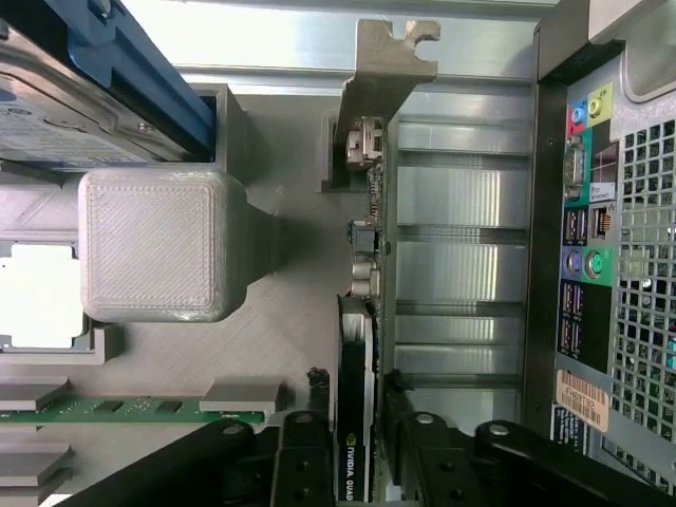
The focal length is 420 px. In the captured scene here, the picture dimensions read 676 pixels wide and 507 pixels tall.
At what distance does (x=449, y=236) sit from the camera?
224 millimetres

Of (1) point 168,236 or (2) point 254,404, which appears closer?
(1) point 168,236

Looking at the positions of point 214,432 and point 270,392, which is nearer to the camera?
point 214,432

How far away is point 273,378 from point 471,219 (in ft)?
0.444

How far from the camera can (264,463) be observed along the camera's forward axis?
95mm

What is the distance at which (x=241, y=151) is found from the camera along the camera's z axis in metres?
0.198

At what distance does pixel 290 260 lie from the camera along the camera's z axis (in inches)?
8.46

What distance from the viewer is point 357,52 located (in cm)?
9.4

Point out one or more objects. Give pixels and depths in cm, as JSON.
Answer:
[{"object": "gpu", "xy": [363, 264], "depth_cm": 15.2}]

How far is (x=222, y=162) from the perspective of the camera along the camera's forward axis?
0.173 meters

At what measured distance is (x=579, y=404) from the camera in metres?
0.189

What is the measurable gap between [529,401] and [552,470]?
5.60 inches

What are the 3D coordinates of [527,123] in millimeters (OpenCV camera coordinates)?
(102, -73, 222)

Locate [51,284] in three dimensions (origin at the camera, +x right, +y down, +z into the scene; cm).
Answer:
(-13.6, 1.3, 19.6)

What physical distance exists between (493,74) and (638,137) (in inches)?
3.43

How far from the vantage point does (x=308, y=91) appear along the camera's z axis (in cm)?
21.9

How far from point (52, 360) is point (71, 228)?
0.066 metres

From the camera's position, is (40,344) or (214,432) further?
(40,344)
